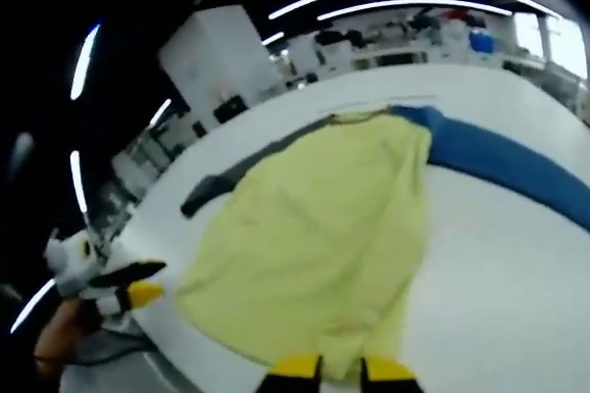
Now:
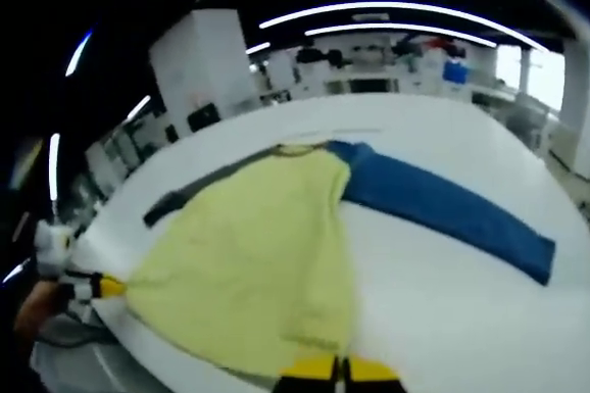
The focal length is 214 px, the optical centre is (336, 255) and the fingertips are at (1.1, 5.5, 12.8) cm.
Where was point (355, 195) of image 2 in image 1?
[439, 158]
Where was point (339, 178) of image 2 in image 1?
[420, 141]
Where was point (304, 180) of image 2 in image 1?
[375, 146]
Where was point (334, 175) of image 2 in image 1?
[411, 138]
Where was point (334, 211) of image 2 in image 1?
[417, 176]
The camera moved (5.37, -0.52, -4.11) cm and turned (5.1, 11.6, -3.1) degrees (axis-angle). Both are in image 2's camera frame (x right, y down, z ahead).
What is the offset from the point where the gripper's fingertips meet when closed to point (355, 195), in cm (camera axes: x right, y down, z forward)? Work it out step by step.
In image 1: (439, 158)
Lens distortion: too large to triangulate
Depth ≈ 27.6 cm
Right of the camera ≈ 2.6 cm
Down from the camera ≈ -8.1 cm
From the fingertips = (right, down, depth) − fingertips = (2.6, -8.1, 27.6) − (1.1, 5.5, 12.8) = (1.5, -13.6, 14.8) cm
Would closing now pinch that exact spot? no
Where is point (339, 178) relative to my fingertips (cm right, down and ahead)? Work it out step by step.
In image 1: (420, 141)
Lens distortion: too large to triangulate
Depth ≈ 29.0 cm
Right of the camera ≈ 0.5 cm
Down from the camera ≈ -11.0 cm
From the fingertips = (right, down, depth) − fingertips = (0.5, -11.0, 29.0) − (1.1, 5.5, 12.8) = (-0.6, -16.5, 16.2) cm
Would closing now pinch that exact spot? no
